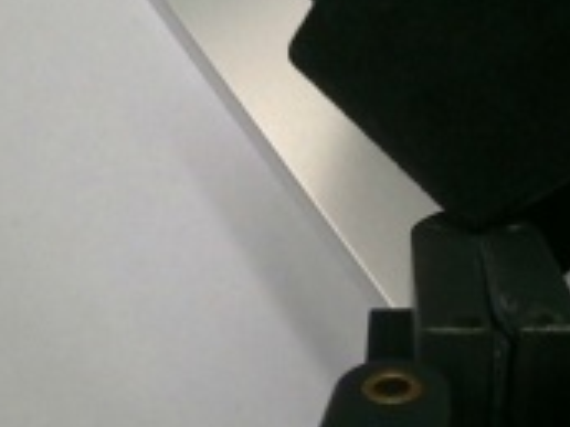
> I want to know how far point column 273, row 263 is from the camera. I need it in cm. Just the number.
16.5
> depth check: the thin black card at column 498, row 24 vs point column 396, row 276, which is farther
point column 396, row 276
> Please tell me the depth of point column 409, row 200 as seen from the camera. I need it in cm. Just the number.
16.3
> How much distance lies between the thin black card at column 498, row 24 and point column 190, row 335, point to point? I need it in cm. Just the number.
10.3
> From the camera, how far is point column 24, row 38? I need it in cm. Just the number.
19.3
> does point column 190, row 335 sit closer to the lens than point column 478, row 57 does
nope
